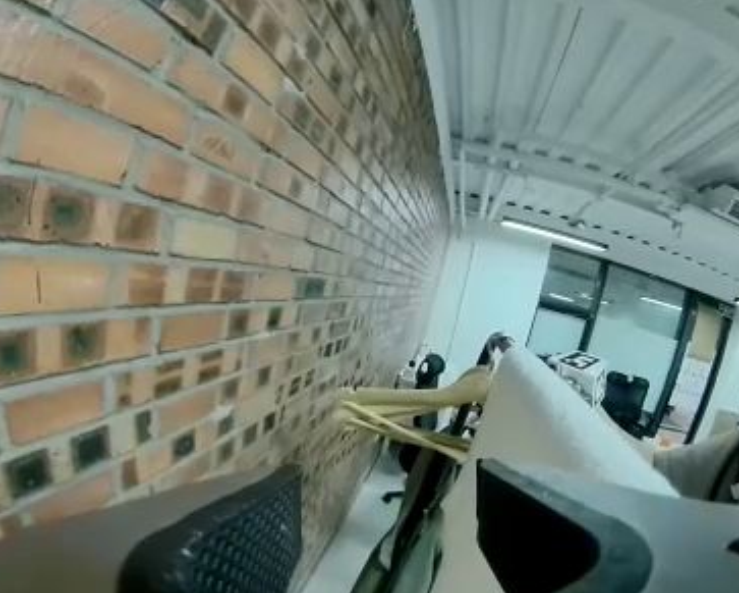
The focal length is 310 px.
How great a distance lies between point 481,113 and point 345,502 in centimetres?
273.4

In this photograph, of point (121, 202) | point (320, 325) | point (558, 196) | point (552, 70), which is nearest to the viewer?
point (121, 202)

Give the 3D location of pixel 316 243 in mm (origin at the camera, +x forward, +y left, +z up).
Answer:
(665, 115, 116)

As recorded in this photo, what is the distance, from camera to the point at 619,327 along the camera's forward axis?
12.130ft

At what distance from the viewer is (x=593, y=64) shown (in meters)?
1.148

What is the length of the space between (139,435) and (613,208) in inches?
159.25

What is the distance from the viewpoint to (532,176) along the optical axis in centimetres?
219.7

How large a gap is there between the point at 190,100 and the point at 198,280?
218mm

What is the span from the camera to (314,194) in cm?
60.6

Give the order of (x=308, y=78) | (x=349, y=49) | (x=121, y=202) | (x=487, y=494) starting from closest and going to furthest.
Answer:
(x=487, y=494) < (x=121, y=202) < (x=308, y=78) < (x=349, y=49)

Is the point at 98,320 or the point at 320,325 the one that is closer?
the point at 98,320

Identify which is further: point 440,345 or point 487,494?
point 440,345

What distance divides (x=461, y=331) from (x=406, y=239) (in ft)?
9.320

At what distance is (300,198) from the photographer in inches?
22.23

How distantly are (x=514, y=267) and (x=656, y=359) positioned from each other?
9.029 ft

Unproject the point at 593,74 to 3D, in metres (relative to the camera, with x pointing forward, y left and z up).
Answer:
(1.215, -1.161, 1.203)

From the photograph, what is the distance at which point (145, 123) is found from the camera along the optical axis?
0.829 ft

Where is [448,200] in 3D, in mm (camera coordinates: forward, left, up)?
(2892, -766, 942)

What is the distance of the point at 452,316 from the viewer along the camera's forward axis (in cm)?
407.5

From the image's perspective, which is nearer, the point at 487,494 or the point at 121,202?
the point at 487,494

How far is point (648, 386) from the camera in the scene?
11.236 feet

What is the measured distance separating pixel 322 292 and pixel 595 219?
3.972 metres

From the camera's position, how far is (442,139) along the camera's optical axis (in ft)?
5.946
